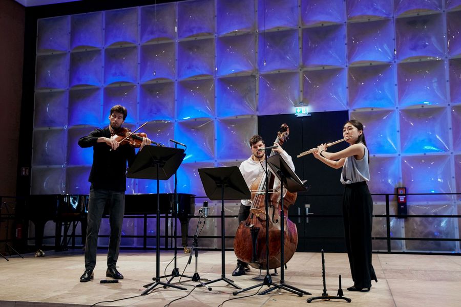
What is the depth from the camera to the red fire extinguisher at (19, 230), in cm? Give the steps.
Opposite edges: (19, 223), (18, 239)
Physical span parallel to the image plane ≈ 30.2 cm
Span in the image = √((19 − 18)² + (239 − 223)²) = 16 px
Focal length ≈ 420 px
Depth = focal length × physical span / span in the image = 420 × 30.2 / 16 = 792.8 cm
